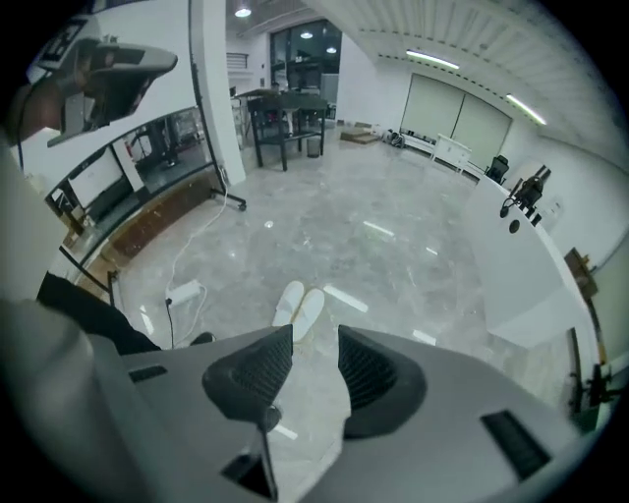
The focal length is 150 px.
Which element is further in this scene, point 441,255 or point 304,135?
point 304,135

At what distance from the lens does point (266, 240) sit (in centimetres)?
94.0

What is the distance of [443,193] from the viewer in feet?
5.463

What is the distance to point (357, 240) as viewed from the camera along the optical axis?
3.152 ft

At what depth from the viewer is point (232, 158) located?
1.275 meters

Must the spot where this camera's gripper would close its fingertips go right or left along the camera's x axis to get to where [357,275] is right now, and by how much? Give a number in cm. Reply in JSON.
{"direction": "right", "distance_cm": 24.2}

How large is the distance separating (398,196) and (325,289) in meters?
1.327

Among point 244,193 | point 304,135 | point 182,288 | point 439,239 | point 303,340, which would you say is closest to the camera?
point 303,340

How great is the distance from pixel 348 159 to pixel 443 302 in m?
2.287

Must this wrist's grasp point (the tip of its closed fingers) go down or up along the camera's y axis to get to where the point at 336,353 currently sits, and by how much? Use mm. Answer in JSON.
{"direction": "down", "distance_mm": 367}

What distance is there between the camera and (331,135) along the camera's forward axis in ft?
11.113

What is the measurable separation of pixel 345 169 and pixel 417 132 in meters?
4.517

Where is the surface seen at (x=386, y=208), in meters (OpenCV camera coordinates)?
(0.653, -0.404, 1.230)

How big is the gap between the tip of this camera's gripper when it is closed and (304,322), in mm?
587

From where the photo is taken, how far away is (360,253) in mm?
889

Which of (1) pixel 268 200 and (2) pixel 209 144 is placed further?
(1) pixel 268 200

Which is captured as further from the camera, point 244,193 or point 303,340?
point 244,193

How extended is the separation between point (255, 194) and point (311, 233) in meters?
0.779

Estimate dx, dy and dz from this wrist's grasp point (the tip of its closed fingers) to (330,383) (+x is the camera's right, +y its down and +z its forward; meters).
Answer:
(0.071, 0.463, 0.366)

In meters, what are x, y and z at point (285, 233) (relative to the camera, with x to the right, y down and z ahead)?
(-0.196, -0.136, 0.983)

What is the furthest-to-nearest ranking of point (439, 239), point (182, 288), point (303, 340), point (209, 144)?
point (439, 239)
point (209, 144)
point (182, 288)
point (303, 340)

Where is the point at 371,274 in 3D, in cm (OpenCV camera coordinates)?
(31.7, 11.9, 79.6)

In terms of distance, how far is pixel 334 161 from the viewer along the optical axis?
1.981m

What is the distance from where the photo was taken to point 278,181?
1492 millimetres

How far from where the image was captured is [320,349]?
0.560m

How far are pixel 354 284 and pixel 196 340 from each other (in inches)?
32.03

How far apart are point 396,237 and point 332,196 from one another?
2.171ft
